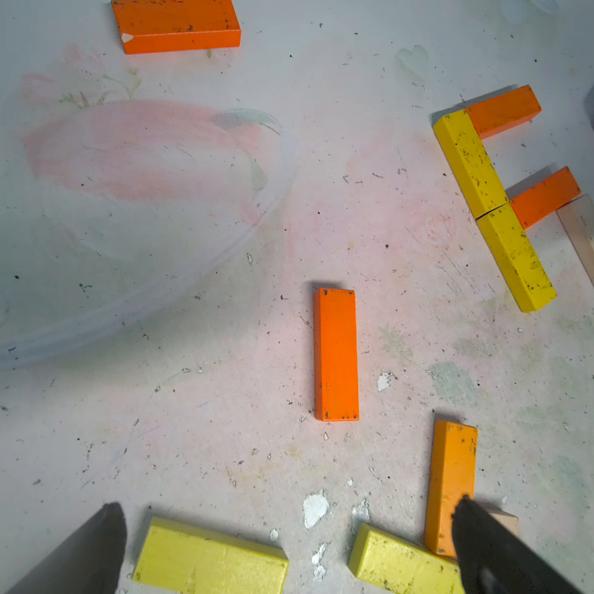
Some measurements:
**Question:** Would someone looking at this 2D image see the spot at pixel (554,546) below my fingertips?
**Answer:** yes

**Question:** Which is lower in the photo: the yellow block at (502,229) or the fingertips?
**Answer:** the fingertips

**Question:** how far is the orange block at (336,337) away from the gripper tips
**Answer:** about 151 millimeters

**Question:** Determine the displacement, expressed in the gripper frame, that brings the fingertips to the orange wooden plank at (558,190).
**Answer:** 251 millimeters right, 44 millimeters up, 265 millimeters forward

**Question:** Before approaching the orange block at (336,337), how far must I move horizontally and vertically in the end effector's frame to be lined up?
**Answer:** 33 millimeters right, 34 millimeters down

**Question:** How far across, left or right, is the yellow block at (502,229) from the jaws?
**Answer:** 184 millimeters right

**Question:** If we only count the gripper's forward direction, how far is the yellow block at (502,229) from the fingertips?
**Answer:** about 226 millimeters

